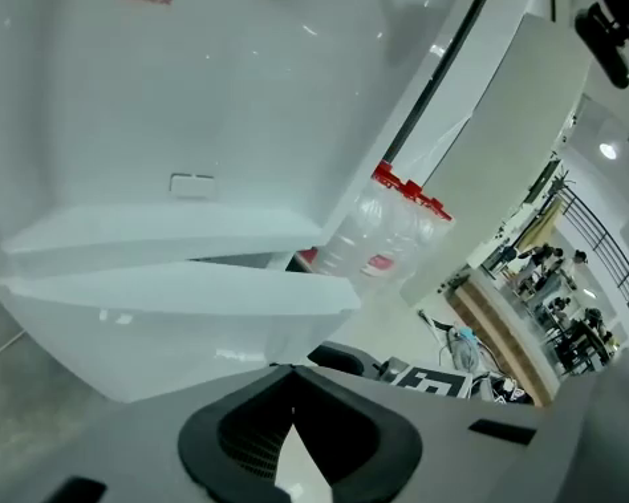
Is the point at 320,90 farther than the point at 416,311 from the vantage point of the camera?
No

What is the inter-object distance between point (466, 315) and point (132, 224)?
1872mm

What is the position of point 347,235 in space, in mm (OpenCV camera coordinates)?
(81, -40, 502)

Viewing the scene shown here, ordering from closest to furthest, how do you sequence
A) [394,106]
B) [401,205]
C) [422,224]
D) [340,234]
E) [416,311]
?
[394,106], [340,234], [401,205], [422,224], [416,311]

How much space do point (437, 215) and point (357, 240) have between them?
21.21 inches

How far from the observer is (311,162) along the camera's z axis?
166 mm

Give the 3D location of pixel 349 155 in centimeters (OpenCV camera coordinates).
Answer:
(3.2, -8.4, 16.9)

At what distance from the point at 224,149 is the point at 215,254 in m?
0.074

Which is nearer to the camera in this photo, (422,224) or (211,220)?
(211,220)

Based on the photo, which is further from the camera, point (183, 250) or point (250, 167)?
point (250, 167)

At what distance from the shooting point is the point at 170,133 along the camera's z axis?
0.296ft

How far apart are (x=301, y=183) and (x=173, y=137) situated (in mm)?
110

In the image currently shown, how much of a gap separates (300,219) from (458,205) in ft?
3.322

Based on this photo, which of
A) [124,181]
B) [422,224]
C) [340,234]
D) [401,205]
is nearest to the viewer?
[124,181]

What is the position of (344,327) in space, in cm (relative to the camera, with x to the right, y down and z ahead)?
(11.1, 27.1, 69.2)

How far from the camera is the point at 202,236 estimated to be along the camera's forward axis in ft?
0.391

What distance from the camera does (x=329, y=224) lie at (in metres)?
0.205

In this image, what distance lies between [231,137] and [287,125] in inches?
1.60

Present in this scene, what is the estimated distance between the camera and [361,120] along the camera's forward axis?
0.497 feet

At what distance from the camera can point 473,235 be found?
0.839 metres

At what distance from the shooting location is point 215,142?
0.111m

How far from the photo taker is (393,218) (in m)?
0.573

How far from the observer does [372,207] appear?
489mm
